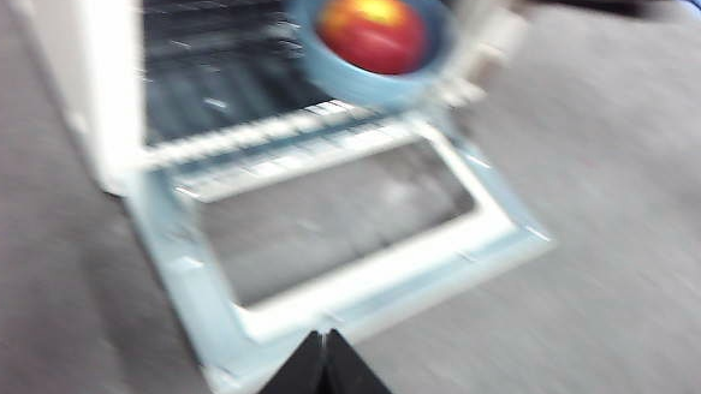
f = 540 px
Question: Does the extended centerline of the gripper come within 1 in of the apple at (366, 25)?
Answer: No

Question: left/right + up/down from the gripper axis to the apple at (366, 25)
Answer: In the end effector's frame, pointing the fingers straight at the apple at (366, 25) calls for a shift of 0.030 m to the right and 0.059 m up.

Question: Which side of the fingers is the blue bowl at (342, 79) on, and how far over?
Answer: Roughly 0.012 m to the right for the blue bowl at (342, 79).

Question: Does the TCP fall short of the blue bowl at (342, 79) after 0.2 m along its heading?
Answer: Yes

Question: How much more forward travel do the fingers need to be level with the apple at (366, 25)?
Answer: 0.334 m along the approach axis.

